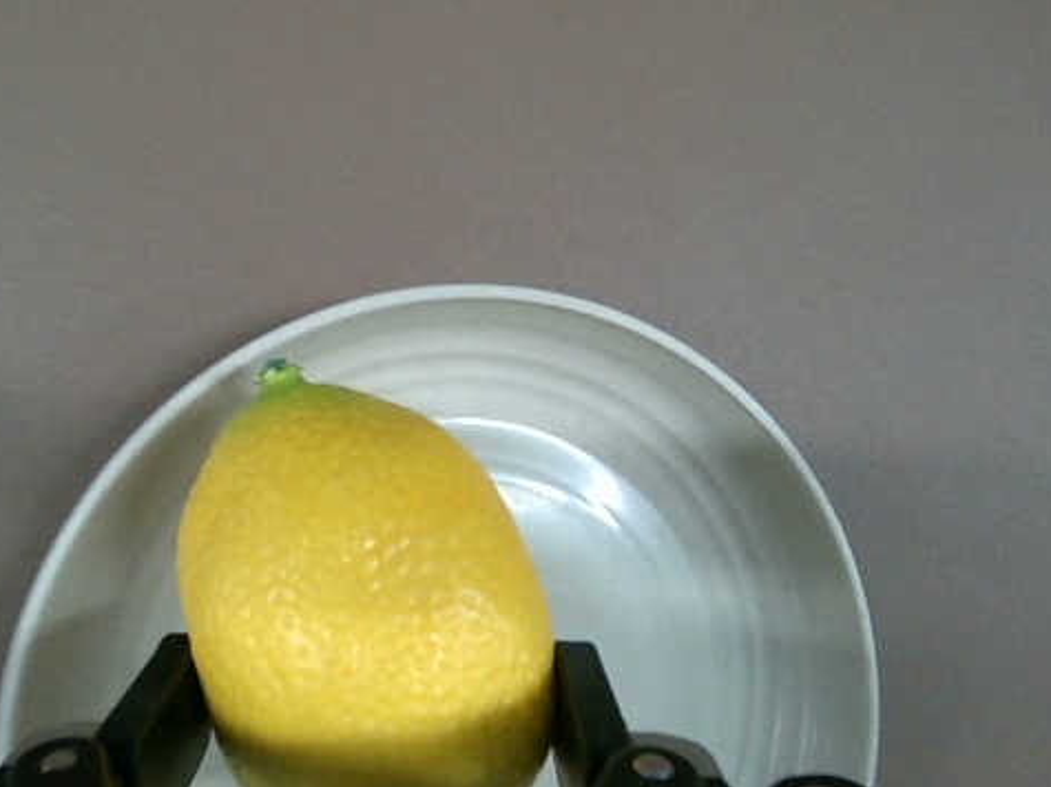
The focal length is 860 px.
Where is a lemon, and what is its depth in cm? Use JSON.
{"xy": [359, 611], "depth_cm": 11.6}
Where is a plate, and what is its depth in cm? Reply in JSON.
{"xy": [715, 522], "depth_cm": 20.6}
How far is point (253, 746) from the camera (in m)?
0.122
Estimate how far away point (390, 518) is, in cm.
12.2
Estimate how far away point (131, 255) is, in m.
0.197
